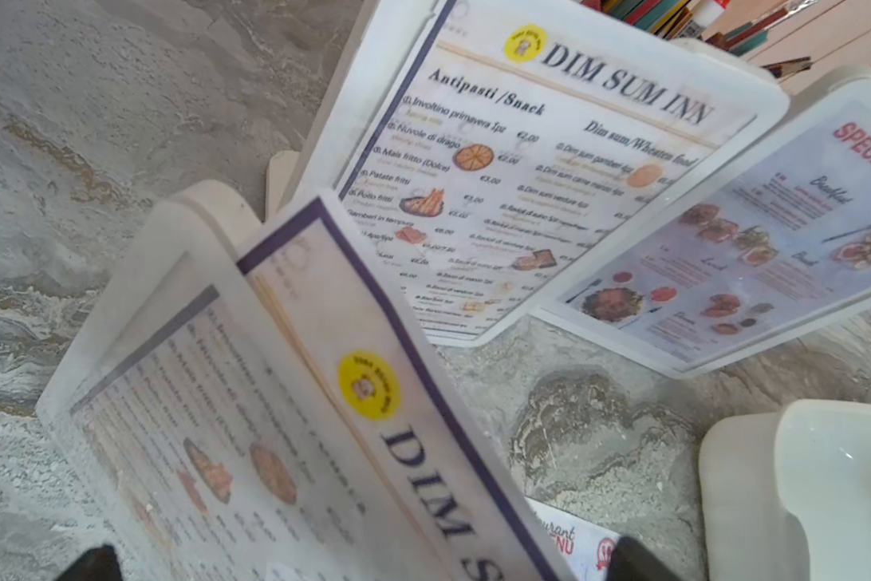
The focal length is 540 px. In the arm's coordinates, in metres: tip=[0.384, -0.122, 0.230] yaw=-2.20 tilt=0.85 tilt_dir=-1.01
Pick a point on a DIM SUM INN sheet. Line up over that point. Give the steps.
DIM SUM INN sheet: pixel (438, 473)
Where the gripper would land: (318, 541)
Gap right in the picture: about 0.010 m
Gap up in the picture: about 0.013 m
Picture right, in the arm's axes = (cos(yaw), sin(yaw)) = (cos(-2.20), sin(-2.20)) = (-0.589, -0.808)
Picture up, in the arm's axes = (-sin(yaw), cos(yaw)) = (0.808, -0.589)
Move = gap right * picture right + gap up * picture up = 0.010 * (-0.589, -0.808) + 0.013 * (0.808, -0.589) = (0.005, -0.016) m
Goal = tip + move = (0.384, -0.122) + (0.005, -0.016) = (0.389, -0.138) m
Length of the move = sqrt(0.005^2 + (-0.016)^2) = 0.017 m
Lined up before moving (within 0.02 m)? 0.017 < 0.02, so yes
